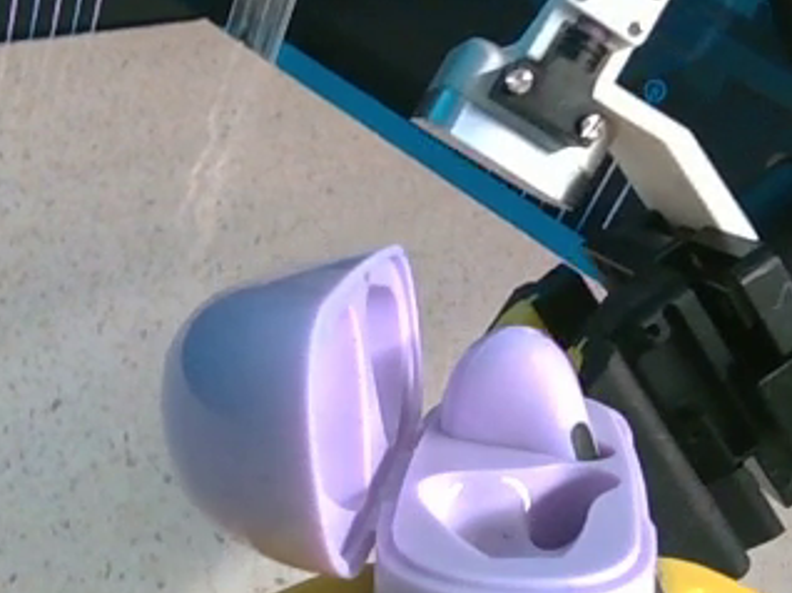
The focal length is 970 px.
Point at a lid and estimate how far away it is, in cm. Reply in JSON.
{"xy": [290, 394], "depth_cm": 6.7}
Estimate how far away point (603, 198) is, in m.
0.788
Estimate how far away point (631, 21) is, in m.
0.207
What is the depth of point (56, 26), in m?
0.696
